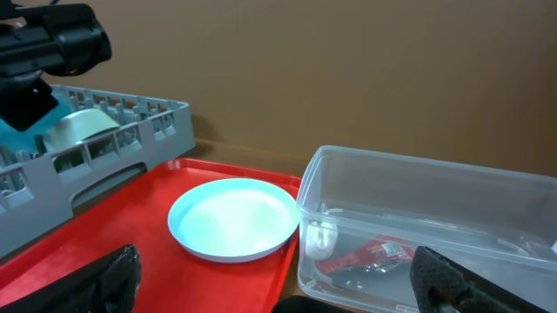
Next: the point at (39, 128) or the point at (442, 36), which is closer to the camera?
point at (39, 128)

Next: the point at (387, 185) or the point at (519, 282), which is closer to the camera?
point at (519, 282)

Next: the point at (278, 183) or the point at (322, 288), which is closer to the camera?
point at (322, 288)

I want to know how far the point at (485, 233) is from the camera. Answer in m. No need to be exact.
0.40

